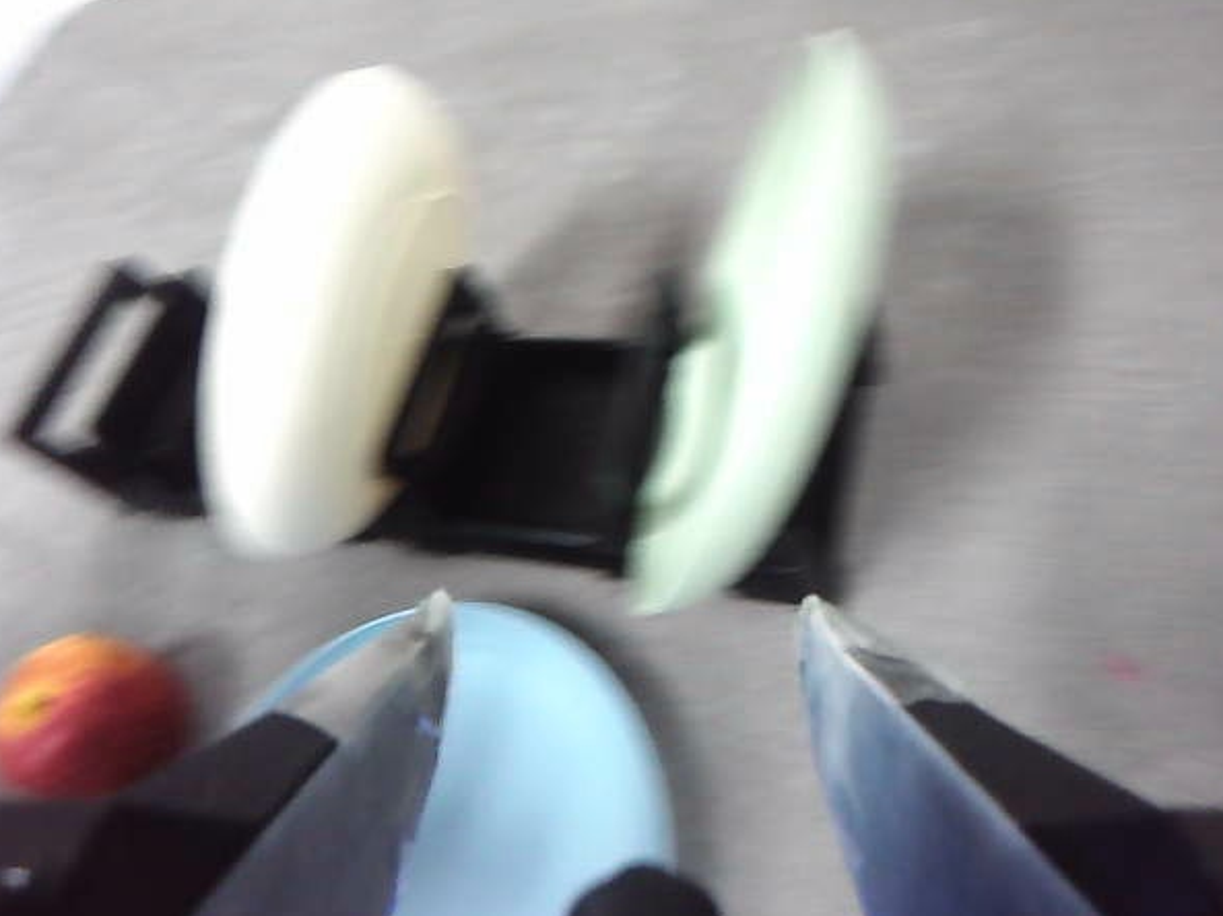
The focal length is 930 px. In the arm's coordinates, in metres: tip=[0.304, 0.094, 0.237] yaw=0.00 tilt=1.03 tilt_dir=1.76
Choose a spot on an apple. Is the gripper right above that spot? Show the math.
Apple: pixel (91, 712)
Spot straight below the gripper: (819, 914)
Gap right in the image ≈ -0.274 m
Gap up in the image ≈ 0.074 m
Image right, in the arm's axes = (cos(yaw), sin(yaw)) = (cos(0.00), sin(0.00)) = (1.000, 0.000)
Image up, in the arm's axes = (-sin(yaw), cos(yaw)) = (0.000, 1.000)
Move = gap right × image right + gap up × image up = -0.274 × (1.000, 0.000) + 0.074 × (0.000, 1.000) = (-0.274, 0.074) m
Goal = tip + move = (0.304, 0.094) + (-0.274, 0.074) = (0.030, 0.168) m
Length of the move = √((-0.274)² + 0.074²) = 0.284 m
Lined up (within 0.02 m)? 0.284 ≥ 0.02, so no
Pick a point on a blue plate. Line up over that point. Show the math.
Blue plate: pixel (551, 801)
Spot straight below the gripper: (819, 914)
Gap right in the image ≈ -0.094 m
Gap up in the image ≈ 0.041 m
Image right, in the arm's axes = (cos(yaw), sin(yaw)) = (cos(0.00), sin(0.00)) = (1.000, 0.000)
Image up, in the arm's axes = (-sin(yaw), cos(yaw)) = (0.000, 1.000)
Move = gap right × image right + gap up × image up = -0.094 × (1.000, 0.000) + 0.041 × (0.000, 1.000) = (-0.094, 0.041) m
Goal = tip + move = (0.304, 0.094) + (-0.094, 0.041) = (0.210, 0.135) m
Length of the move = √((-0.094)² + 0.041²) = 0.103 m
Already lined up (within 0.02 m)? 0.103 ≥ 0.02, so no
